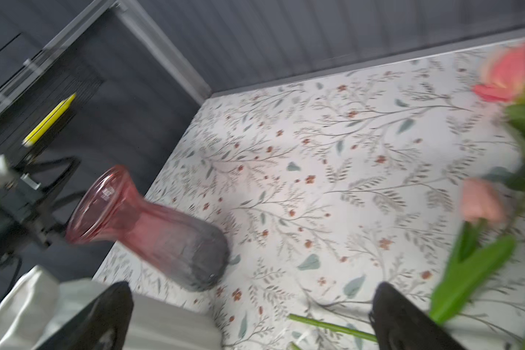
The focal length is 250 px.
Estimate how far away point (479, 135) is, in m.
0.30
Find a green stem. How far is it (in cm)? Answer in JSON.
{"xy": [300, 319], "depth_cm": 28.8}
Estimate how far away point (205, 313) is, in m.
0.38
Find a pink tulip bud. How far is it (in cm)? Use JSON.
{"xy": [480, 205], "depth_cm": 23.6}
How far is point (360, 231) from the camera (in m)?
0.32
